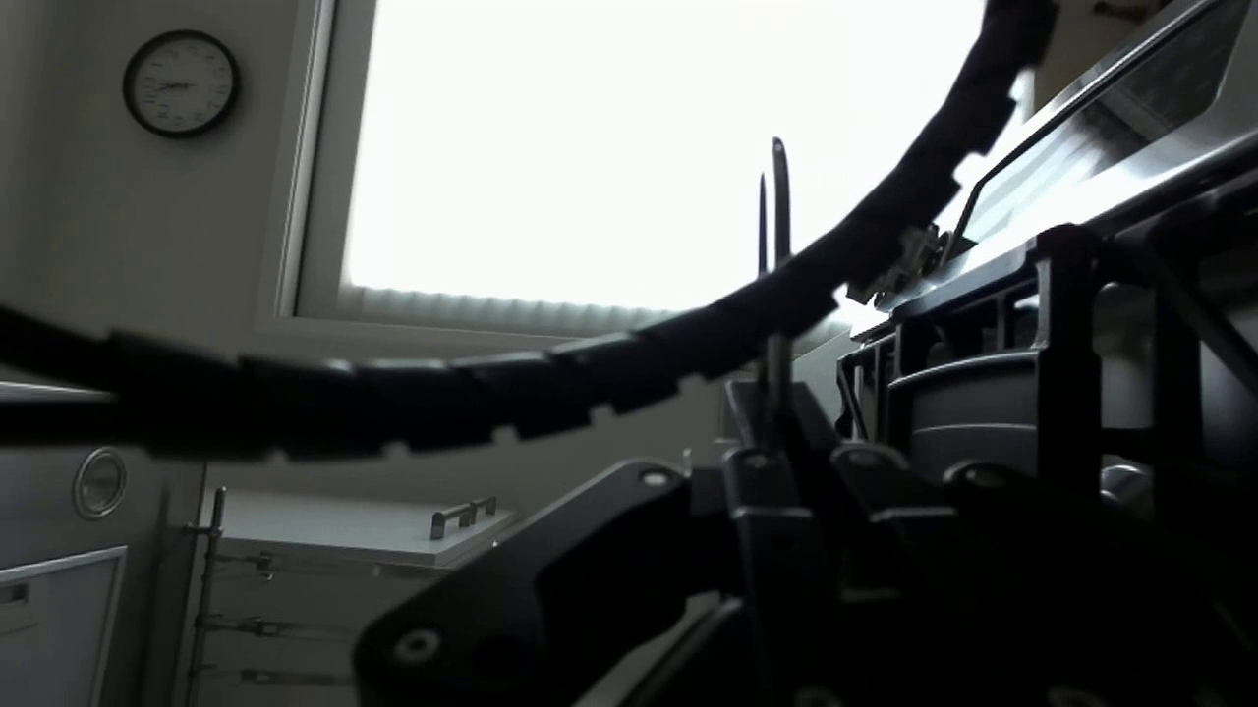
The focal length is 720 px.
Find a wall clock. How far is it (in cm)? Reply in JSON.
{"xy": [180, 83], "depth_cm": 162.4}
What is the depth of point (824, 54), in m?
1.817
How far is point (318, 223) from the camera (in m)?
1.681
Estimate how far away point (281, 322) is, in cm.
156.6
